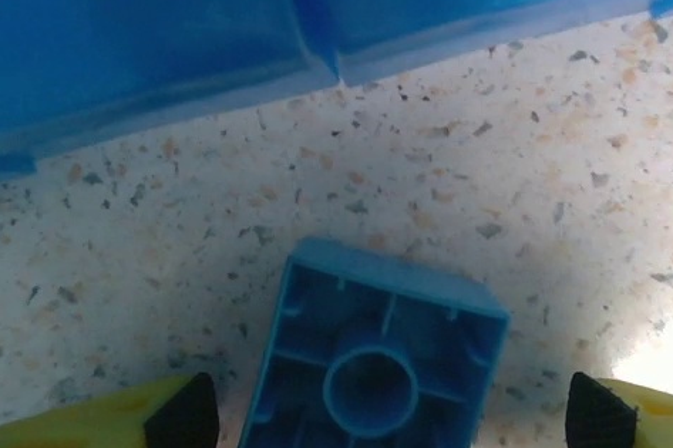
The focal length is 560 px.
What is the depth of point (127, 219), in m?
0.096
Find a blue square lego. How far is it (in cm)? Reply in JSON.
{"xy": [386, 346], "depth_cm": 7.7}
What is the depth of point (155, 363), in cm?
9.9
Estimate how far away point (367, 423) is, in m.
0.079
